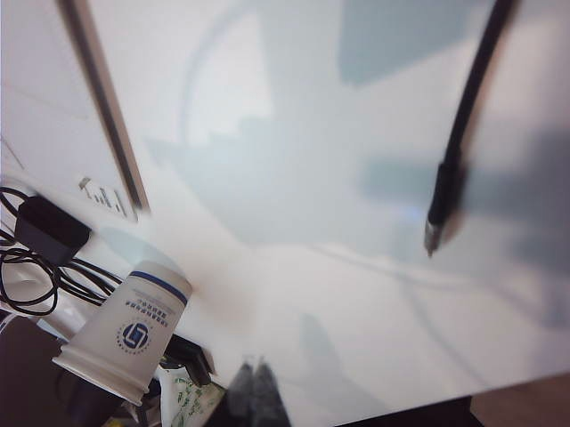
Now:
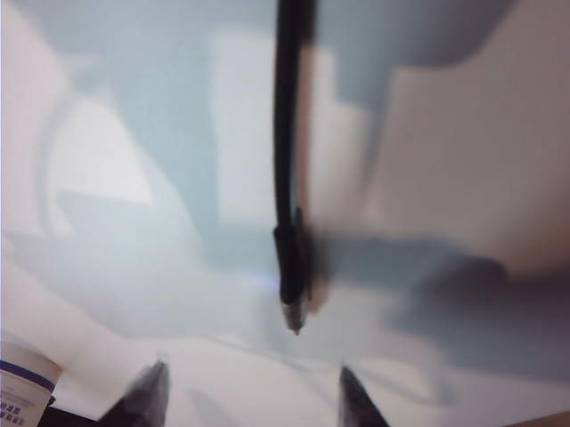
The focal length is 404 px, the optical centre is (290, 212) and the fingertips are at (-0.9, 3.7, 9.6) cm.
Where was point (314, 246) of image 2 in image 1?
[464, 183]
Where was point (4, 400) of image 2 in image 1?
[155, 306]
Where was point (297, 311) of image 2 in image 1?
[439, 233]
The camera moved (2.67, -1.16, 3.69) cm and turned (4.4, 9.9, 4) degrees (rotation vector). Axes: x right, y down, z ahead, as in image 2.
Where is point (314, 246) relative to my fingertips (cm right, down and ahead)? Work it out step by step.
Match in image 1: (464, 183)
Lens distortion: small
Without the rotation = (464, 183) rotated by (-4.4, -9.9, -4) degrees = (385, 206)
Disparity in x = 385 - 314 = 71 px
Pixels from centre = 385 - 290 = 95 px
Depth = (focal length · move right - pixels from centre · move ahead) / disparity = (404 · 2.67 - 95 · 3.69) / 71 = (1078.68 - 350.55) / 71 = 728.13 / 71 = 10.3 cm
Right of the camera = (x - centre x) · depth / focal length = (314 - 290) · 10.3 / 404 = 0.6 cm
Down from the camera = (y - centre y) · depth / focal length = (246 - 212) · 10.3 / 404 = 0.9 cm
Offset = (right, down, depth) - fingertips = (0.6, 0.9, 10.3) - (-0.9, 3.7, 9.6) = (1.5, -2.8, 0.7) cm
Would the fingertips close on that exact spot? no
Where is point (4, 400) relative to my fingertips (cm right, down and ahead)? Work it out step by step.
Match in image 1: (155, 306)
Lens distortion: small
Without the rotation = (155, 306) rotated by (-4.4, -9.9, -4) degrees = (76, 361)
Disparity in x = 76 - 4 = 72 px
Pixels from centre = 76 - 290 = -214 px
Depth = (focal length · move right - pixels from centre · move ahead) / disparity = (404 · 2.67 - (-214) · 3.69) / 72 = (1078.68 - (-789.66)) / 72 = 1868.34 / 72 = 25.9 cm
Right of the camera = (x - centre x) · depth / focal length = (4 - 290) · 25.9 / 404 = -18.3 cm
Down from the camera = (y - centre y) · depth / focal length = (400 - 212) · 25.9 / 404 = 12.1 cm
Offset = (right, down, depth) - fingertips = (-18.3, 12.1, 25.9) - (-0.9, 3.7, 9.6) = (-17.4, 8.4, 16.3) cm
Would the fingertips close on that exact spot? no
